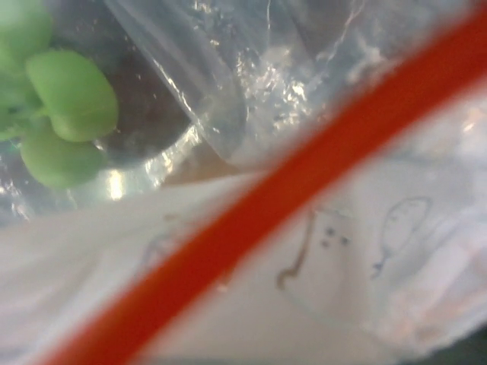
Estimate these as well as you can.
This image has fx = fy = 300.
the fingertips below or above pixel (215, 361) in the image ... above
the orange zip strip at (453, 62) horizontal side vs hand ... right
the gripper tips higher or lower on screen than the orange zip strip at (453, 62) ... lower
